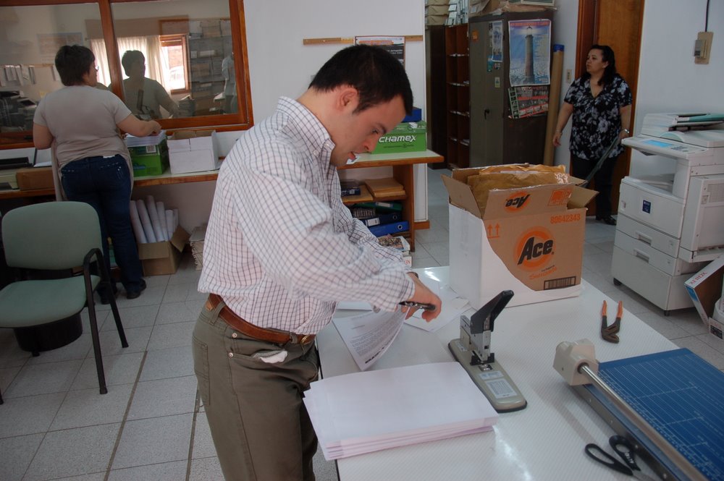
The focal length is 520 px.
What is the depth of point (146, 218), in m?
3.936
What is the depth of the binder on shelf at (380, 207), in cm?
428.1
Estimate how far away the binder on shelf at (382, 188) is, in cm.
423.0
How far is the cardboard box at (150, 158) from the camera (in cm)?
376.2
